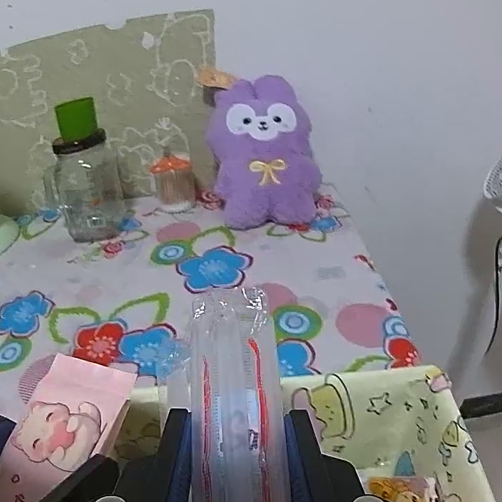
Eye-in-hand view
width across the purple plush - 122 mm
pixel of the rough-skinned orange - not visible
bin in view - yes
